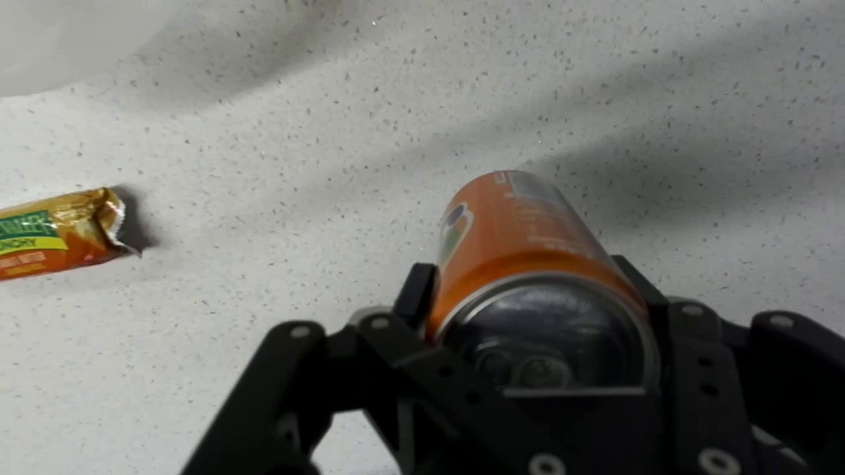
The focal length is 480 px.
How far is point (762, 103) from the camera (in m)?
0.265
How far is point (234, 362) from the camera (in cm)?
34.8
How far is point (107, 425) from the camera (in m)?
0.377
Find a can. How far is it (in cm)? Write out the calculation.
Location: (538, 314)
Edge pixels: (436, 285), (626, 278)
Size in the image = sqrt((626 - 436)**2 + (285 - 278)**2) = 190 px
Physical size ~ 4.8 cm
Depth = focal length * physical size / size in the image = 480 * 4.8 / 190 = 12.1 cm
